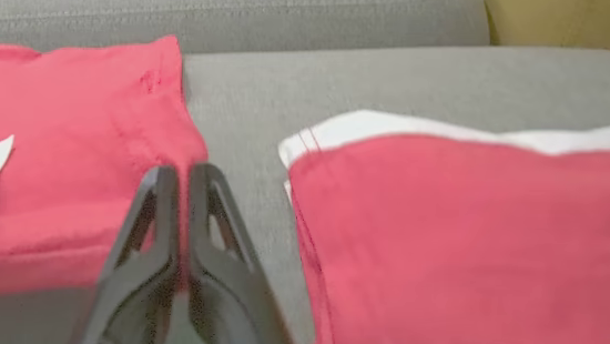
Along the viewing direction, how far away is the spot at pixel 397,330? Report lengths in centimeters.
From the lens, the spot at pixel 397,330 is about 17.3 cm away.

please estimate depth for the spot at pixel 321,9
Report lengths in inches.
The camera is separated from the spot at pixel 321,9 by 18.4 in.

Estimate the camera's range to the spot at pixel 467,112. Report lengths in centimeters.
From where the picture was taken, the spot at pixel 467,112 is about 31.4 cm away.

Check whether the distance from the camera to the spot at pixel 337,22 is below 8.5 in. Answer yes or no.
no

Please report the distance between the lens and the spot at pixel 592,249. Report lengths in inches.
The estimated depth of the spot at pixel 592,249 from the camera is 7.4 in.

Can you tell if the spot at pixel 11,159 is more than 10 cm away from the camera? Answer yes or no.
yes

